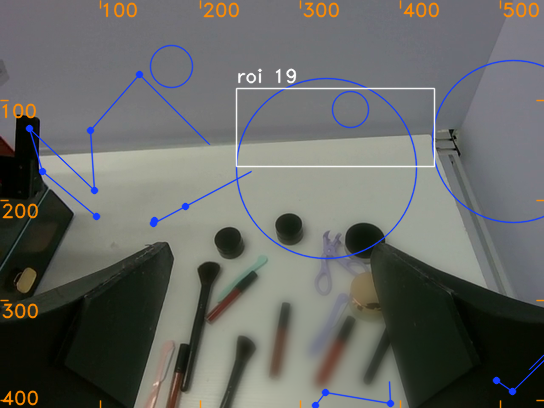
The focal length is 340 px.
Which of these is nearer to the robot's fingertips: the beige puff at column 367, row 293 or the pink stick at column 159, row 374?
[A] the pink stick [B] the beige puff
B
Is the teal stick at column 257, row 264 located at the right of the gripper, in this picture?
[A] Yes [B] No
B
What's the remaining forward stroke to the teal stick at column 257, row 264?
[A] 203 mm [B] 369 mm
A
